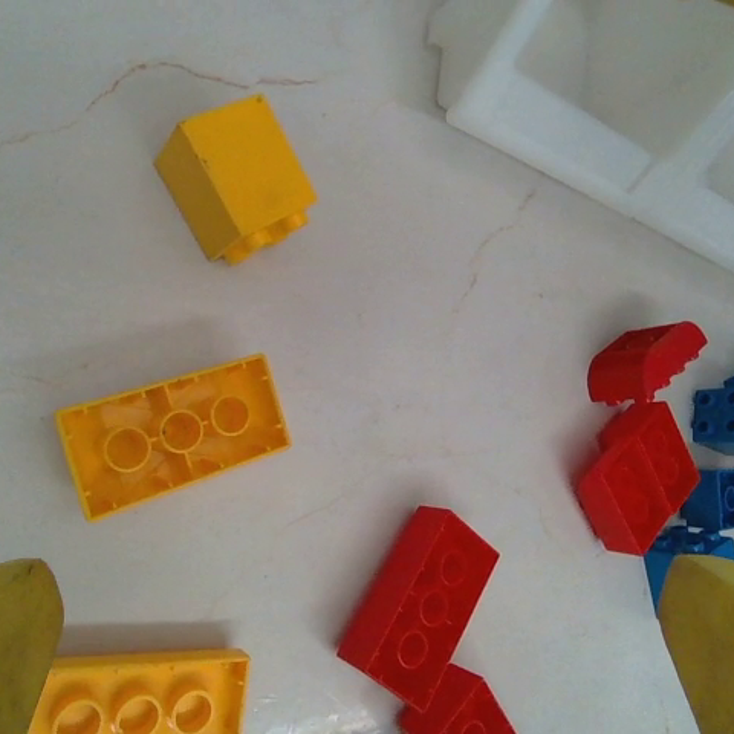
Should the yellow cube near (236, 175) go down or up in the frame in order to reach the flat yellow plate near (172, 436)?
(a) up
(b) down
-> b
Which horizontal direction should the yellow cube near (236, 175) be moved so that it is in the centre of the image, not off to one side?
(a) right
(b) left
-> a
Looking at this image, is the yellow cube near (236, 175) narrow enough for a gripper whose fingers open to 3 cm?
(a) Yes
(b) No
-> b
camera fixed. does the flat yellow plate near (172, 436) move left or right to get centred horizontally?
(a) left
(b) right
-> b
